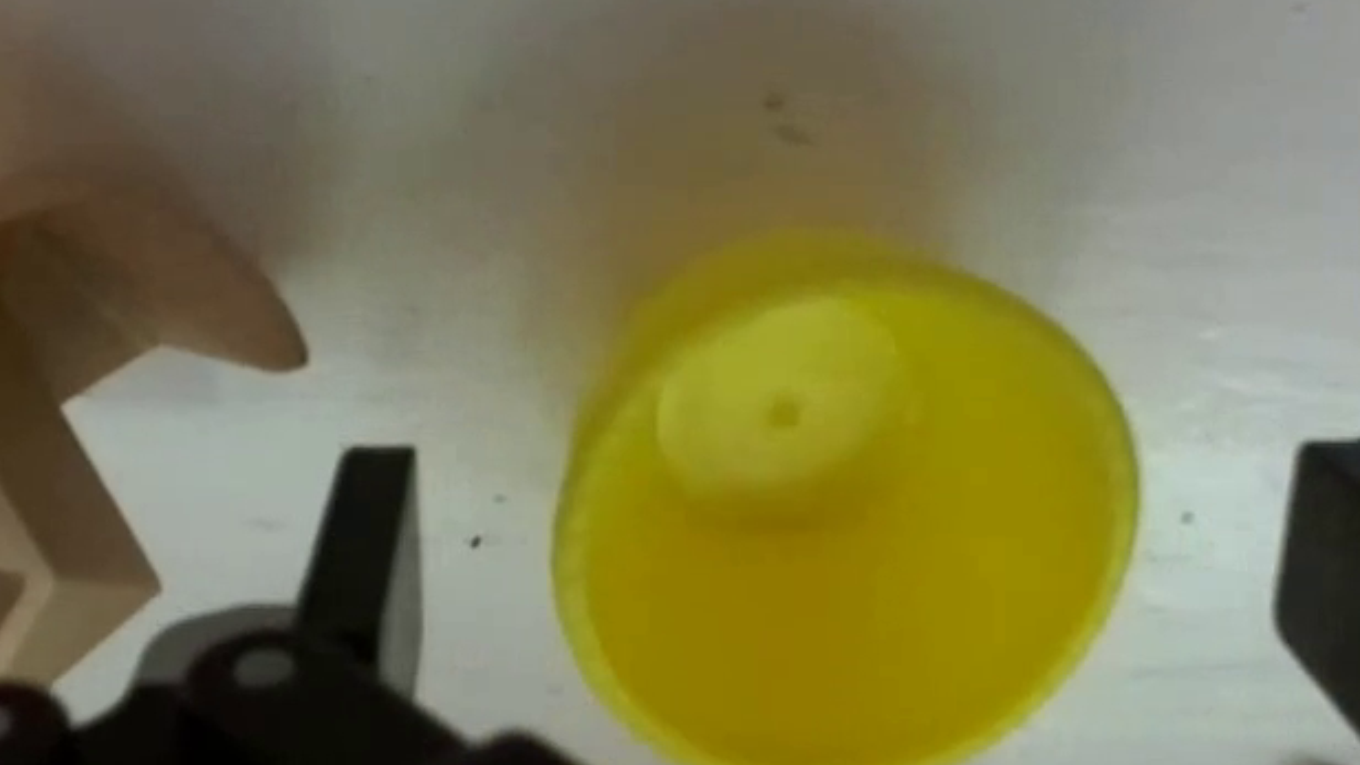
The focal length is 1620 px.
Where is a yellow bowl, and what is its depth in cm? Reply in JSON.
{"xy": [845, 512], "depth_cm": 18.7}
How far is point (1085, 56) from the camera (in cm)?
18.0
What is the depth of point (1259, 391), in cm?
19.6
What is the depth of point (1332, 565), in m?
0.151
